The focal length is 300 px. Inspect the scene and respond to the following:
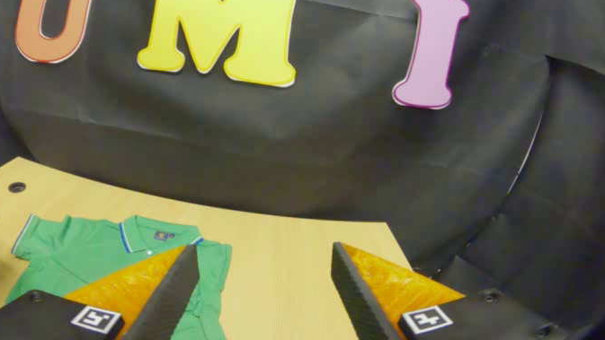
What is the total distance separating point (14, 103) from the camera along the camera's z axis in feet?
1.604

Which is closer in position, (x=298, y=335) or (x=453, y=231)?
(x=298, y=335)

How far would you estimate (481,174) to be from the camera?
697mm

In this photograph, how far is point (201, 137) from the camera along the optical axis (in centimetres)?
60.7

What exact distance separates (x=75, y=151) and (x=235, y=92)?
0.484 metres

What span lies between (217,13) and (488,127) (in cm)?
72.2

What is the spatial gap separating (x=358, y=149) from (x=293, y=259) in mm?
306

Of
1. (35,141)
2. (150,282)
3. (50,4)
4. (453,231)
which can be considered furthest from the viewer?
(453,231)

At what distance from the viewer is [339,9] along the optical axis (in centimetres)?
50.1

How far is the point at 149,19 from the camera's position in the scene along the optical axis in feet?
1.555

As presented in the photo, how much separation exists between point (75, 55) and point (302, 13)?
0.550 meters

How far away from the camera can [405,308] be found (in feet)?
0.292

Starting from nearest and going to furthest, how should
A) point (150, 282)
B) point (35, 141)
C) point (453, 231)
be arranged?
point (150, 282) → point (35, 141) → point (453, 231)

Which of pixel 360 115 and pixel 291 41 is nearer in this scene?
pixel 291 41

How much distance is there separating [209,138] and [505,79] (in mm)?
755

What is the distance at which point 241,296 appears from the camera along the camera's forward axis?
46.0cm

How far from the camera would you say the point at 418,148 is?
65.3cm

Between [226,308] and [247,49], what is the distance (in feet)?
1.821

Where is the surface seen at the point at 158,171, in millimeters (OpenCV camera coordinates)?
(-348, 15, 646)

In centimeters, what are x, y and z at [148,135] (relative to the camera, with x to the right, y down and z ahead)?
(-35.2, -8.3, 59.5)

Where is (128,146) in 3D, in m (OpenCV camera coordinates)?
(-0.417, -0.051, 0.605)

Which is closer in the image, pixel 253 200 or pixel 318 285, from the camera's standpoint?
pixel 318 285

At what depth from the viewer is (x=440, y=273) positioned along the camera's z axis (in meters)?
0.924
